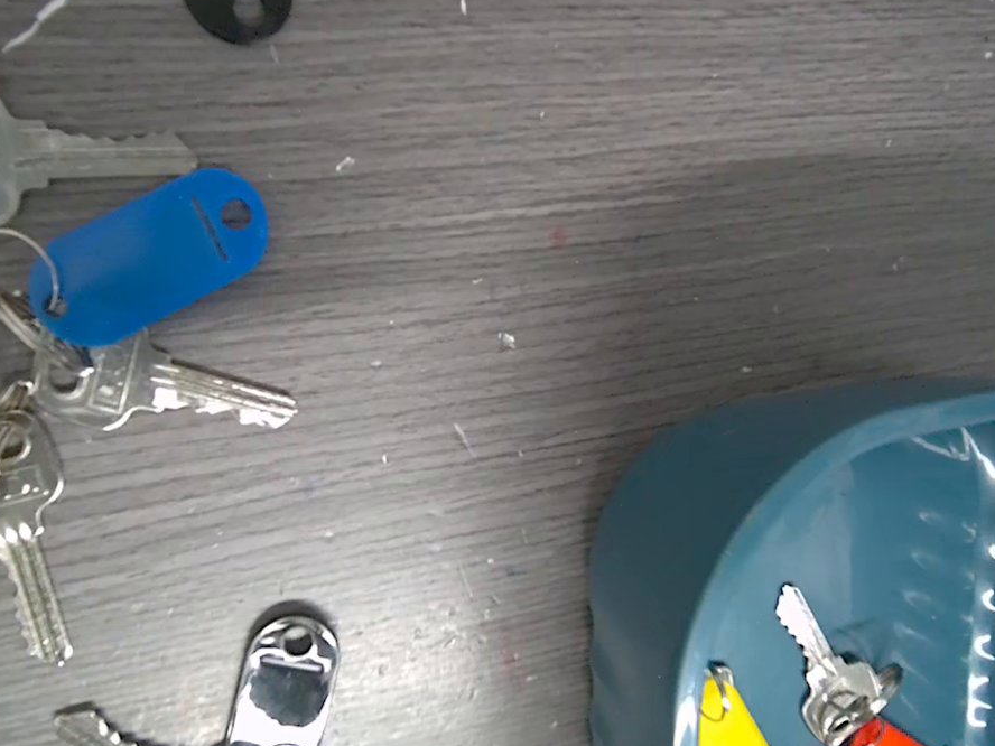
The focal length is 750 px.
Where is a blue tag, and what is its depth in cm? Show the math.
Location: (177, 245)
Edges: (37, 315), (261, 203)
Size in pixels = √((261 − 37)² + (315 − 203)²) = 250 px
Real size ≈ 5.0 cm
Depth = focal length × real size / size in pixels = 750 × 5.0 / 250 = 15.0 cm
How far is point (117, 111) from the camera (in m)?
0.152
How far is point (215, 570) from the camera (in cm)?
17.2
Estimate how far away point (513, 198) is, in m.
0.178
